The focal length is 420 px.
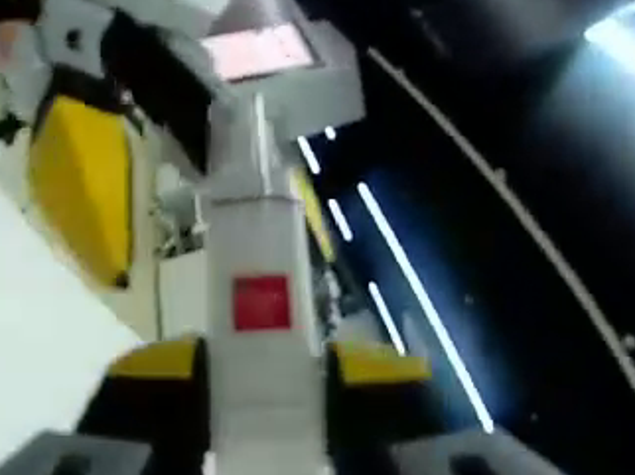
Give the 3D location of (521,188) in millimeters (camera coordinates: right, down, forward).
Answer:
(1482, -296, 2720)

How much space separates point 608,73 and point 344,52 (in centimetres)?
342.7

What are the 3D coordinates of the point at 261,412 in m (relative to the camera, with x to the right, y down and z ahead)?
(-0.013, 0.047, 0.101)

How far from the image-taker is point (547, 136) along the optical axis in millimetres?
2290

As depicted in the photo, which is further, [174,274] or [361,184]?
[361,184]

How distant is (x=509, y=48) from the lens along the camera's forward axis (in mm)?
402

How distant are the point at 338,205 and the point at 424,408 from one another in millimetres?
5458

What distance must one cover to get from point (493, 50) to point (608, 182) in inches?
81.04

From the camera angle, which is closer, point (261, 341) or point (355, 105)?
point (261, 341)

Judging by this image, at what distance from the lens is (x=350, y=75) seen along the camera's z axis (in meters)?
4.604

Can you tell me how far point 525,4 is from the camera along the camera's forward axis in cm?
40.4

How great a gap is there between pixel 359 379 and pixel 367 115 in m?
5.232

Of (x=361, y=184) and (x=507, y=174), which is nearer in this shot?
(x=507, y=174)

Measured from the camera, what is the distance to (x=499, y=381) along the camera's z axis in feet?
12.048

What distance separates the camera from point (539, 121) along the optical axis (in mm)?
2315

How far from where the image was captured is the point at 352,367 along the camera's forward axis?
0.100 metres

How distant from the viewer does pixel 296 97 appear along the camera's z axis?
14.885 ft

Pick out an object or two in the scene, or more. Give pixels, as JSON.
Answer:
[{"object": "pale bottle", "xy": [259, 306]}]
